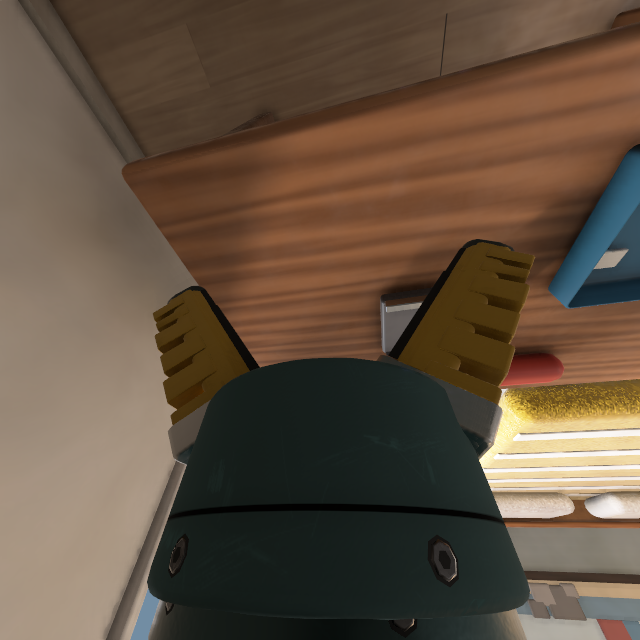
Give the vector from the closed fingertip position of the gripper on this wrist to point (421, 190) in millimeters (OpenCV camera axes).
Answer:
(131, -157, 201)

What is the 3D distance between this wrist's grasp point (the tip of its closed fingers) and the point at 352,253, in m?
0.289

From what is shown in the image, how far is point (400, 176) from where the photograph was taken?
0.307 m

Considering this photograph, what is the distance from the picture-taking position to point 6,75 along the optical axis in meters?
0.602

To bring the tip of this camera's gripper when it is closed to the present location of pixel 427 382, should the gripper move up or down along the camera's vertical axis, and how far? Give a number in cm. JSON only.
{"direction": "down", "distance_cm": 2.7}

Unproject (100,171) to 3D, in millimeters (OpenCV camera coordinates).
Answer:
(-738, -500, 807)

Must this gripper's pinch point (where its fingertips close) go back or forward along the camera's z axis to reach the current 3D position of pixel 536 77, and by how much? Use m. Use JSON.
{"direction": "forward", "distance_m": 0.124}

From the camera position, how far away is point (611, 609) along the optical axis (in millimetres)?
2114

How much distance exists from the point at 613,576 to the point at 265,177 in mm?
4239

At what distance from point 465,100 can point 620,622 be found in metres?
4.127

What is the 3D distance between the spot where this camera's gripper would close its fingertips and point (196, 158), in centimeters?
30.4

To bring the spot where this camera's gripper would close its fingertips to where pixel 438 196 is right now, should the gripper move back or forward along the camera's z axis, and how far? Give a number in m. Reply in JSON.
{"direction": "forward", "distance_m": 0.206}

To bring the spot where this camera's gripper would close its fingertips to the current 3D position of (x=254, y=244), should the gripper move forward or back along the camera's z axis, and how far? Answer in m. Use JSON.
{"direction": "forward", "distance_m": 0.261}

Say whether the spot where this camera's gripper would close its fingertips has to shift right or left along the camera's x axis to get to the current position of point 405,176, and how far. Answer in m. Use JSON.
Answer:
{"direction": "right", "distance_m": 0.105}

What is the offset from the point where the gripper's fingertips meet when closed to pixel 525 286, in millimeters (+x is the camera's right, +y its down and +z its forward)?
(58, 4, -45)

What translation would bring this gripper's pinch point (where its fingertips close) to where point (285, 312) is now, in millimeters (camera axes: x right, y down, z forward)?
(-73, -1, 366)

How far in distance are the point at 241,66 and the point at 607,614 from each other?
458.2 cm

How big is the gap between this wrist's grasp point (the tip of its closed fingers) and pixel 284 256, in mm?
296

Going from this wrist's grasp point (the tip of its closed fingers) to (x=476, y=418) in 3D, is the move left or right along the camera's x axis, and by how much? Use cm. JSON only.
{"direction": "right", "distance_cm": 2.8}

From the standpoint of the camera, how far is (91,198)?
2.516 feet
